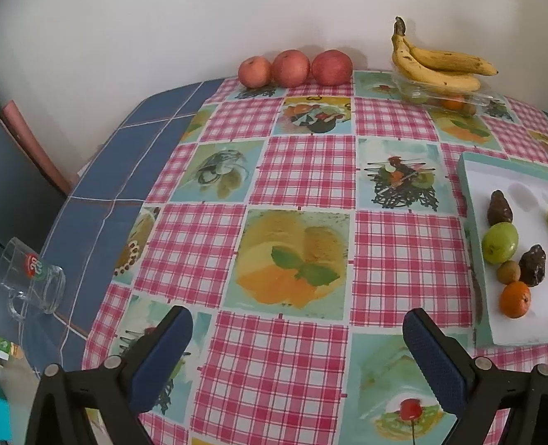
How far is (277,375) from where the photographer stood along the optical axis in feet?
0.612

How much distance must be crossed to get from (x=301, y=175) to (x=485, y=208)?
0.766ft

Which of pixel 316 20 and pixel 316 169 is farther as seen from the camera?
pixel 316 20

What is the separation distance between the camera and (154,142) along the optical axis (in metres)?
0.440

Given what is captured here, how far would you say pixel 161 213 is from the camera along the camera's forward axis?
0.323 meters

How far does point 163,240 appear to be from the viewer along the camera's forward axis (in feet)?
0.975

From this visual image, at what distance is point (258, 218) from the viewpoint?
0.284m

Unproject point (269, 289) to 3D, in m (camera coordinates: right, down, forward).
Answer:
(-0.005, 0.064, 0.236)

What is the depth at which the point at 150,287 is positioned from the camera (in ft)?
0.863

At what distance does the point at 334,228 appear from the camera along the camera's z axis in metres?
0.258

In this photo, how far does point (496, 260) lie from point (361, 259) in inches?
5.59

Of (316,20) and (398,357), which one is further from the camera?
(316,20)

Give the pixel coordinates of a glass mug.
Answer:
(31, 277)

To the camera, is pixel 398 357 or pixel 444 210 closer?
pixel 398 357

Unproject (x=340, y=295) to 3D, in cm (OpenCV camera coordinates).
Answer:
(6.0, 6.6, 21.7)

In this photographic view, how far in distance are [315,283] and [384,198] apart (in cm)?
12.6

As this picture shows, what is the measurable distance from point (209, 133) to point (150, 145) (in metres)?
0.138

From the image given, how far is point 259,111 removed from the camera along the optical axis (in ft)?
1.320
